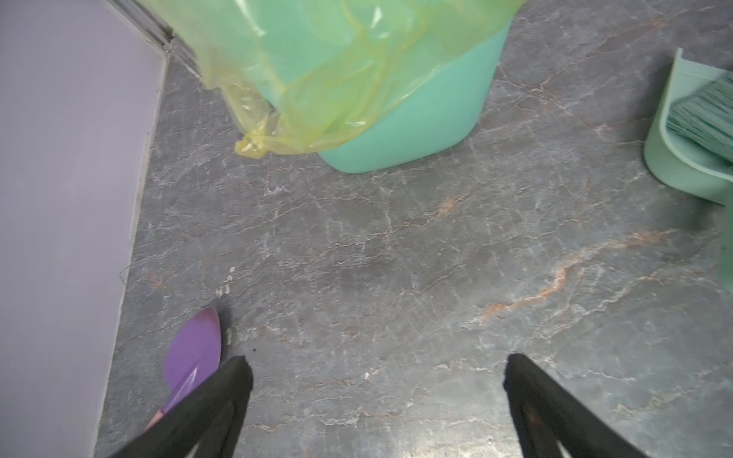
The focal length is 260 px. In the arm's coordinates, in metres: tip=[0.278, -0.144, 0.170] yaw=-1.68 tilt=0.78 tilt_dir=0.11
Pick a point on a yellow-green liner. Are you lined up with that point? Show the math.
Yellow-green liner: pixel (301, 71)
Where the gripper would land, going straight down: (403, 334)
Error right in the picture ≈ -0.022 m
Error up in the picture ≈ 0.105 m
Picture right, in the arm's axes = (cos(yaw), sin(yaw)) = (cos(-1.68), sin(-1.68)) = (-0.109, -0.994)
Picture up, in the arm's axes = (-sin(yaw), cos(yaw)) = (0.994, -0.109)
Move = error right · picture right + error up · picture up = -0.022 · (-0.109, -0.994) + 0.105 · (0.994, -0.109) = (0.107, 0.010) m
Target = tip + move = (0.278, -0.144) + (0.107, 0.010) = (0.385, -0.134) m
Length of the move = √(0.107² + 0.010²) = 0.107 m
Lined up (within 0.02 m)? 0.107 ≥ 0.02, so no
